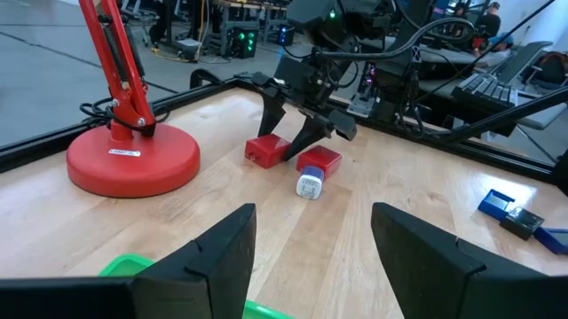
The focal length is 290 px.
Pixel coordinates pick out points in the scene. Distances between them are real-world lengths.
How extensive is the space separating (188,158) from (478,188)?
1.531 ft

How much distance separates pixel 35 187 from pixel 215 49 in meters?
4.958

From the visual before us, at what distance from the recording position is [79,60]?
3.178m

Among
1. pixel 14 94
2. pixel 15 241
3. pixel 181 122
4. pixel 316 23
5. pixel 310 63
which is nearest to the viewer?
pixel 15 241

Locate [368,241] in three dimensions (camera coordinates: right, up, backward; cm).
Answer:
(9.1, -8.8, -31.7)

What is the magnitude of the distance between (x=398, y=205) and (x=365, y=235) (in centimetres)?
9.6

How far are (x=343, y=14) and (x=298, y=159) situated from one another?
202mm

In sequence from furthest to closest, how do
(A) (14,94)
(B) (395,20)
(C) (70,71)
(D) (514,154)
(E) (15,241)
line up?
(C) (70,71) > (A) (14,94) > (D) (514,154) > (B) (395,20) > (E) (15,241)

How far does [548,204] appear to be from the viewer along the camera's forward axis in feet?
1.577

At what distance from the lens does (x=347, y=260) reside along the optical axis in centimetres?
28.6

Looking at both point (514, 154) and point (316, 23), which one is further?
point (514, 154)

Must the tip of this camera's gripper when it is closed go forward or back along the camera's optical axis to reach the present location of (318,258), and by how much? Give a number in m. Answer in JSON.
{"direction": "forward", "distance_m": 0.171}

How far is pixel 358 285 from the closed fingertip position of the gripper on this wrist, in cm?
18.8

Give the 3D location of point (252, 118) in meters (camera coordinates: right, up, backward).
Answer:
(-0.065, 0.085, -0.554)

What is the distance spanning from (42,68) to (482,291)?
3.765 m

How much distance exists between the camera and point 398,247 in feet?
0.281

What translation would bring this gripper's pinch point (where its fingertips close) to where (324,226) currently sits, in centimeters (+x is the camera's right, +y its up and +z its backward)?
(3.3, -5.3, -21.4)

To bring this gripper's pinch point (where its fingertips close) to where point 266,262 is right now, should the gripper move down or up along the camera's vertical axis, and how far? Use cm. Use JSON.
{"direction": "down", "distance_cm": 7.4}

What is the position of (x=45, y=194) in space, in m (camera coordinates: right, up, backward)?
(-0.239, -0.032, -0.282)

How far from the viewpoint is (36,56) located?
303.0cm

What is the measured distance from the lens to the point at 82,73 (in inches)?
112.95

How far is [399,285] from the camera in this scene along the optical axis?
0.086 meters

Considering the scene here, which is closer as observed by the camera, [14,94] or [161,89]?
[14,94]

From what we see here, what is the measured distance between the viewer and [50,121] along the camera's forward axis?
78.09 inches

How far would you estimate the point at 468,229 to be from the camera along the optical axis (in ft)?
1.216

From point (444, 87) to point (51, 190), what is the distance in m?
0.908

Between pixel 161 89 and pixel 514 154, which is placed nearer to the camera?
pixel 514 154
